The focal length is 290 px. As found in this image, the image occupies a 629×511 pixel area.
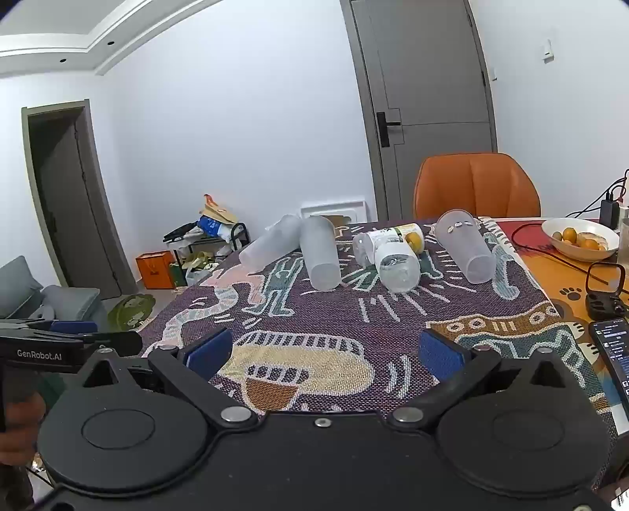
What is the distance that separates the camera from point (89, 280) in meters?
2.483

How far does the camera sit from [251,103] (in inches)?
71.90

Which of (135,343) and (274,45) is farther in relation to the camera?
(274,45)

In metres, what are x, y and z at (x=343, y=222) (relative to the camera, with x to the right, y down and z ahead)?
(0.140, -0.257, 2.009)

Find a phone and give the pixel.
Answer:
[613, 354]

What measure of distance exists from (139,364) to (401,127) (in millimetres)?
1951

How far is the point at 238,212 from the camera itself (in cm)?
218.0

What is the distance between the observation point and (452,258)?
495 millimetres

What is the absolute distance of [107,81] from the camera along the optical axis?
1.860m

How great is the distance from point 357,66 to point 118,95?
215.8 cm

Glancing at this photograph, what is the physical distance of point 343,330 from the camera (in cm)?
38.6

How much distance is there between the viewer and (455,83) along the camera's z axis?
1515 millimetres

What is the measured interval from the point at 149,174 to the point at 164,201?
296mm

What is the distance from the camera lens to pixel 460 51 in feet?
4.609

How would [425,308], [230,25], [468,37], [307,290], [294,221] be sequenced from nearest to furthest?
[425,308] < [307,290] < [294,221] < [468,37] < [230,25]

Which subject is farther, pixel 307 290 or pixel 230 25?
pixel 230 25

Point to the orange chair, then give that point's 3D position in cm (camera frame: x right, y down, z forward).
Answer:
(476,185), at (55.2, -26.8, 92.7)

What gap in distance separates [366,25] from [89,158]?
2.650 metres

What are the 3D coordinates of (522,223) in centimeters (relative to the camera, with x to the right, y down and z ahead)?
(52.5, -9.7, 63.7)
